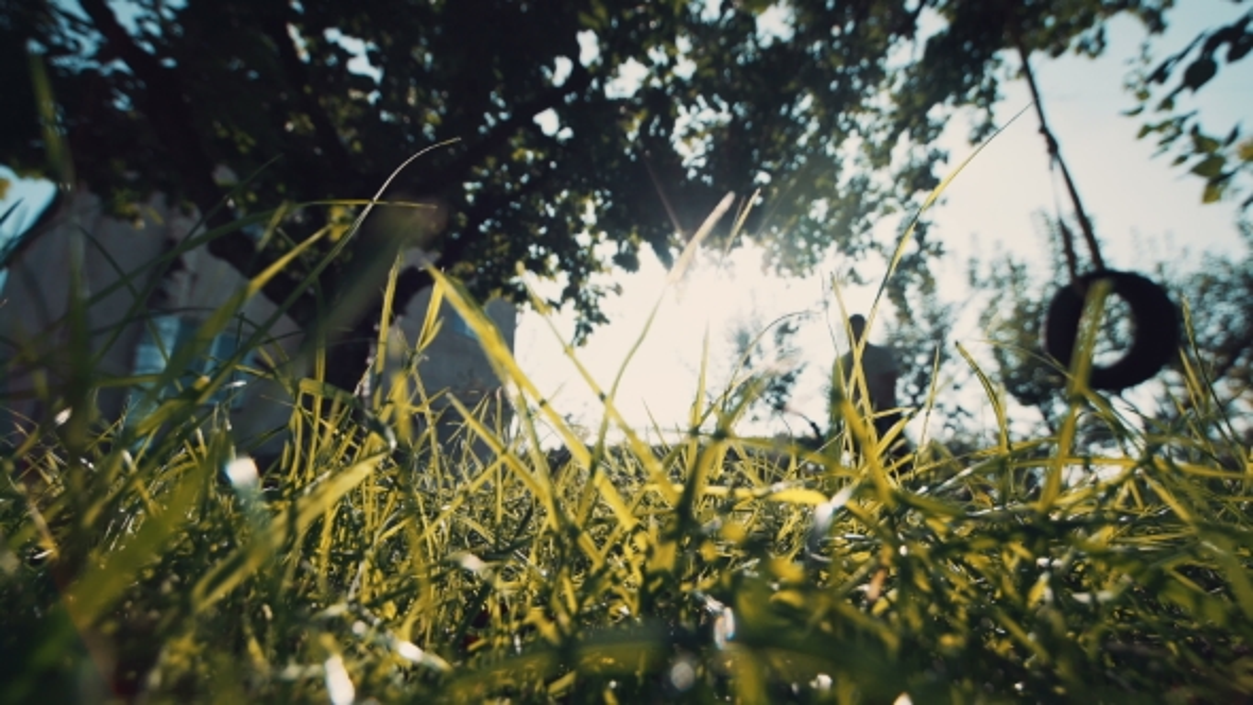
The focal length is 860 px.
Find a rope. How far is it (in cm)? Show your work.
Pixel: (1065, 177)
Edge pixels: (1020, 39), (1096, 268)
Apparent size = sqrt((1096 - 1020)^2 + (268 - 39)^2) = 241 px
Real size: about 110.0 cm
Distance from the camera = focal length * real size / apparent size = 860 * 110.0 / 241 = 392.5 cm
